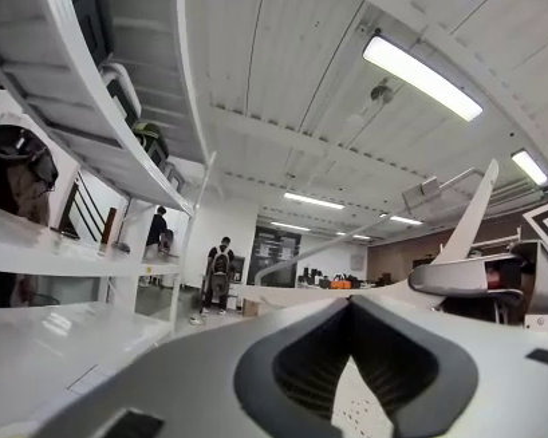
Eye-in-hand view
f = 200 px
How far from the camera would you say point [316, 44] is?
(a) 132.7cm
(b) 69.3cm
a

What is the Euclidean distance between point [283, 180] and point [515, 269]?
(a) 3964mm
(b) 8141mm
a

